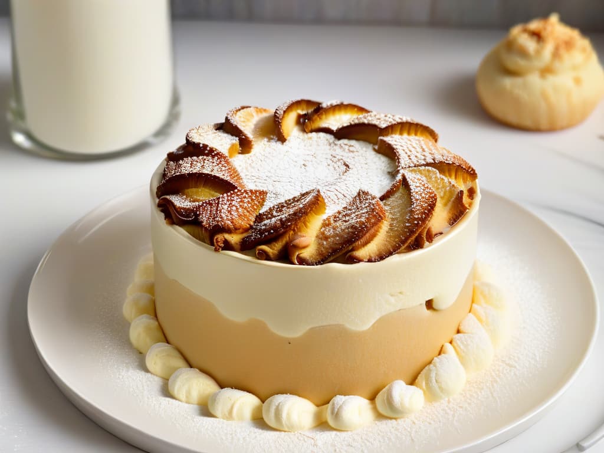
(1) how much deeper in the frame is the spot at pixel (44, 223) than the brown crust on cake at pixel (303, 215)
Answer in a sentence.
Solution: The gap is 173 millimeters.
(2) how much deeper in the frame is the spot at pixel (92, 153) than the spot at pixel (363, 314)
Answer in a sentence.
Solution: The gap is 226 millimeters.
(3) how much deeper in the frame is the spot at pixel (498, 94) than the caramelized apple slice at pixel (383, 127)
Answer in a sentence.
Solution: The gap is 212 millimeters.
